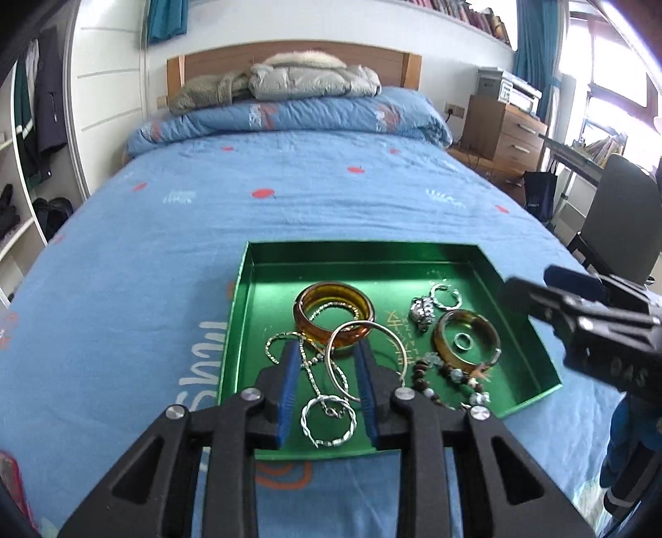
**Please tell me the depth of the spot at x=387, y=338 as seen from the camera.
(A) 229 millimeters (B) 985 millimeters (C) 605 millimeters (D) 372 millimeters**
(A)

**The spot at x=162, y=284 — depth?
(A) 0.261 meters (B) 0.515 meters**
(A)

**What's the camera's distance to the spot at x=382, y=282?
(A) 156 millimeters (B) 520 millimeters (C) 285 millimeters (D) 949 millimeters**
(C)

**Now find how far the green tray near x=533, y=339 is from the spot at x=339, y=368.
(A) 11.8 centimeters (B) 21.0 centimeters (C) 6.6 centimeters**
(B)

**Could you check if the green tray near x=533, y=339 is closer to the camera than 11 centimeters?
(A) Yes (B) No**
(B)

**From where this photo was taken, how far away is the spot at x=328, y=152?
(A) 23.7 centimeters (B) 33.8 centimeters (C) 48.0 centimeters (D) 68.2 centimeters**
(D)

